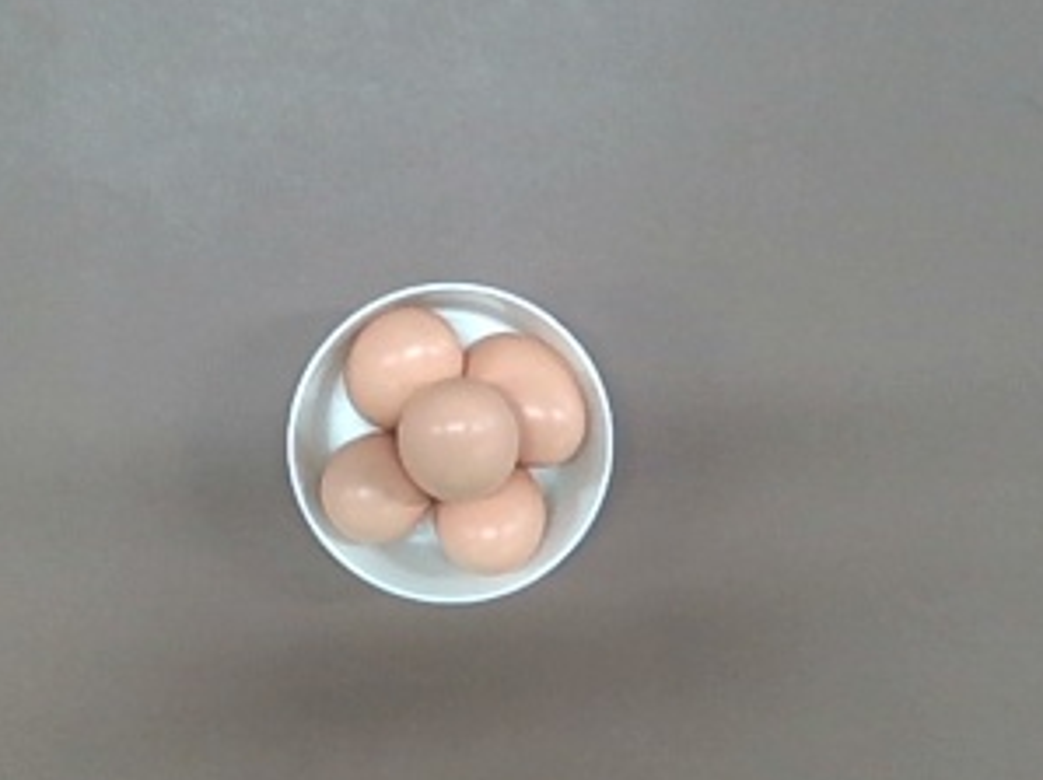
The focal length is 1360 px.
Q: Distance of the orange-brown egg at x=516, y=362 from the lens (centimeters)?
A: Its depth is about 49.9 centimeters.
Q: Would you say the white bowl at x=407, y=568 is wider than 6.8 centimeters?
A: yes
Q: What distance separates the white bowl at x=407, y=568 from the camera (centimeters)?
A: 51.4 centimeters or so.
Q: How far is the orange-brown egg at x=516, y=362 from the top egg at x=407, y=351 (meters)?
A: My estimate is 0.041 meters.
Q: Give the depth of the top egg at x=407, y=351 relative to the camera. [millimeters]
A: It's roughly 489 millimeters from the lens.
